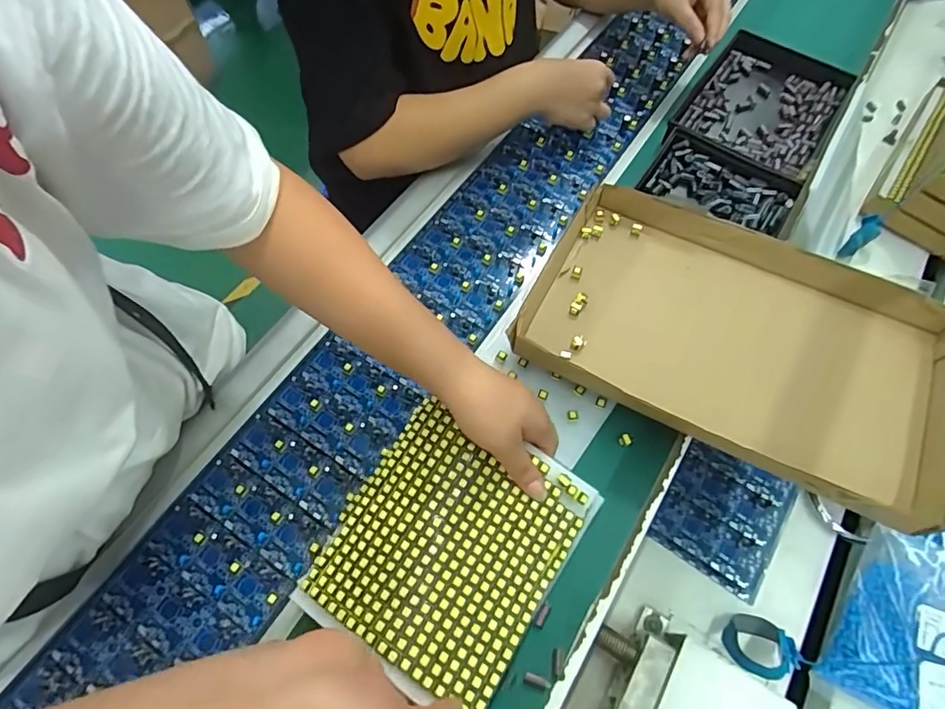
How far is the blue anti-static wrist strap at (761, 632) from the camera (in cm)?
49.9
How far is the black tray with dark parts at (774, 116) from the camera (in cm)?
66.5
